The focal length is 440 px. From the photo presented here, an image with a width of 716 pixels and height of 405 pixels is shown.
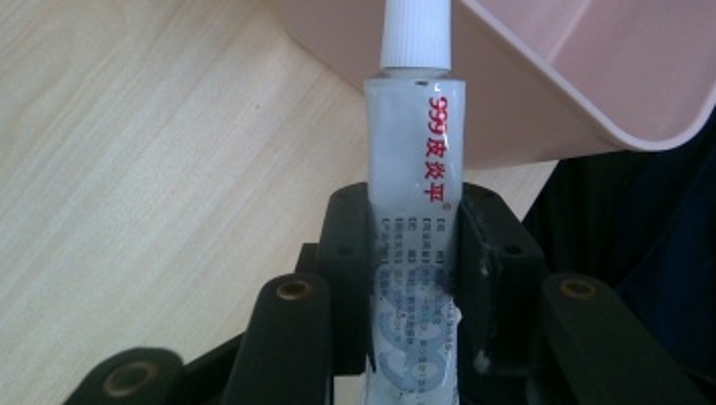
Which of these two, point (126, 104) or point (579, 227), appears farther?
point (579, 227)

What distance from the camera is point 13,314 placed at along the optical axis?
0.677 ft

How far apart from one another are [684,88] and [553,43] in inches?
5.36

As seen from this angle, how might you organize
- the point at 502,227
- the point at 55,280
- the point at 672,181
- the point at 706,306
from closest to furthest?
1. the point at 502,227
2. the point at 55,280
3. the point at 706,306
4. the point at 672,181

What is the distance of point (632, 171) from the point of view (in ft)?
1.152

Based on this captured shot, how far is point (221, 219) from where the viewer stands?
0.227m

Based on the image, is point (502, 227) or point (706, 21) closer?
point (502, 227)

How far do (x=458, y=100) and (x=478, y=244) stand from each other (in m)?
0.029

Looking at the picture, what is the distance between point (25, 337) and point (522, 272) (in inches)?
9.11

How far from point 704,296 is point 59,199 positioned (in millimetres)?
408

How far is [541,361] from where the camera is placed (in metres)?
0.072

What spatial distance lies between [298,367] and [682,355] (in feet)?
1.178

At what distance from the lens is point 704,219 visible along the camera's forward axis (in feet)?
1.024

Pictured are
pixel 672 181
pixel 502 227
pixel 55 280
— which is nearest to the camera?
pixel 502 227

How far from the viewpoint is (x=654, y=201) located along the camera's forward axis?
333 millimetres

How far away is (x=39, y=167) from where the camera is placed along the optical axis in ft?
0.685

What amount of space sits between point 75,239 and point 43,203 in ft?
0.073

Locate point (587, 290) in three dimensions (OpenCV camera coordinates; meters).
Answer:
(0.038, 0.014, 0.071)

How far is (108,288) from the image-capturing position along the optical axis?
0.707ft

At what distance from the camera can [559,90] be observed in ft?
0.408

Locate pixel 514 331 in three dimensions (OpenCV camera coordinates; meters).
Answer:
(0.027, 0.022, 0.076)

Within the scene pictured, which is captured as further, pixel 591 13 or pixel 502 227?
pixel 591 13

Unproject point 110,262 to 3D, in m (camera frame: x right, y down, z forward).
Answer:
(-0.120, 0.029, 0.215)
